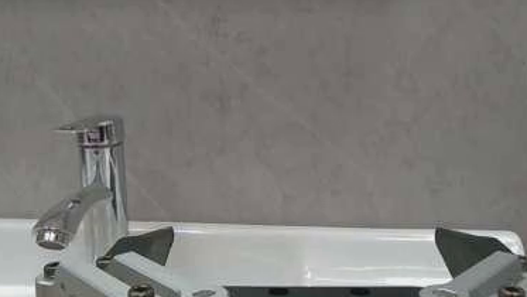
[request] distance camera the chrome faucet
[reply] 50.6 centimeters
